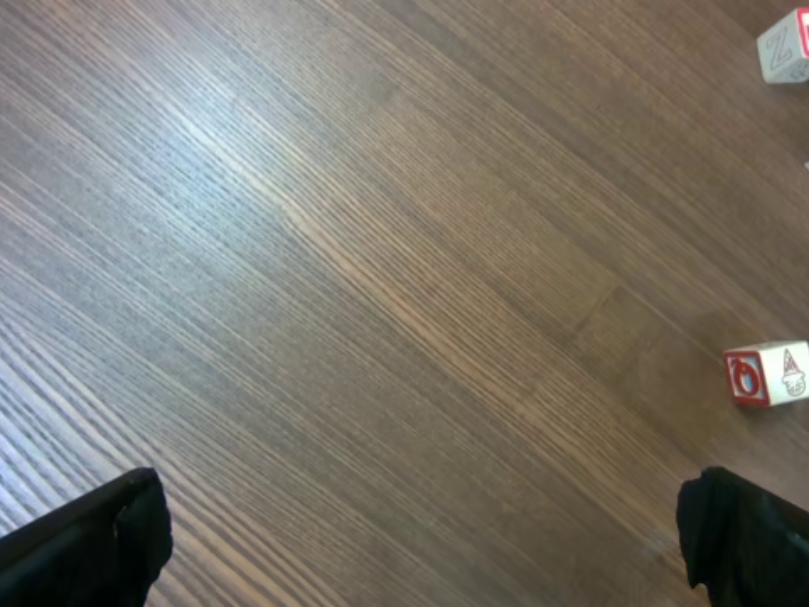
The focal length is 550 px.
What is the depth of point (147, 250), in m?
0.272
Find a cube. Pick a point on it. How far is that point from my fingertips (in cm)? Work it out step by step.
Where the fingertips would meet: at (428, 498), depth ≈ 9.5 cm
Cube: at (771, 368), depth ≈ 28.5 cm
Ahead = object depth − fingertip depth = 28.5 − 9.5 = 19.0 cm
Right of the fingertips ≈ 17.8 cm
Down from the fingertips ≈ 0.0 cm
Total distance = √(ahead² + right² + down²) = √(19.0² + 17.8² + 0.0²) = 26.0 cm
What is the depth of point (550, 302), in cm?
30.2
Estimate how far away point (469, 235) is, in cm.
29.8
